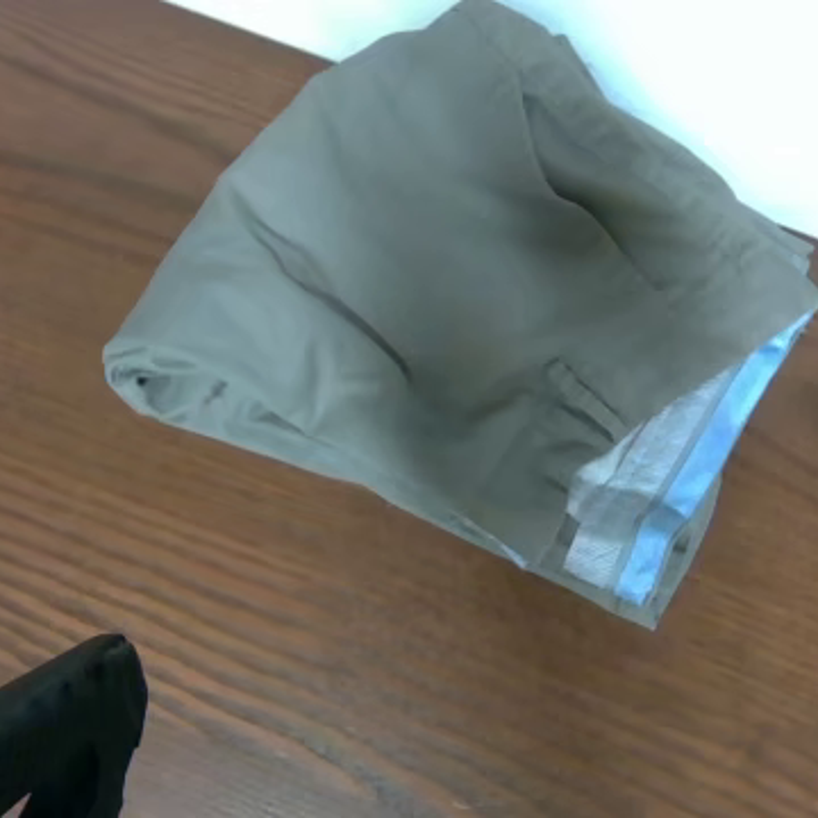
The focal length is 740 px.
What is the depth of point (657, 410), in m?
0.357
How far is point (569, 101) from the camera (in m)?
0.353
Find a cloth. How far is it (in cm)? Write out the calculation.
Location: (473, 307)
Endpoints: (233, 164), (743, 419)
Size in pixels = √((743 - 233)² + (419 - 164)²) = 570 px
Physical size ≈ 26.5 cm
Distance from the camera = focal length × physical size / size in pixels = 740 × 26.5 / 570 = 34.4 cm
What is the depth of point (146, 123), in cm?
40.8
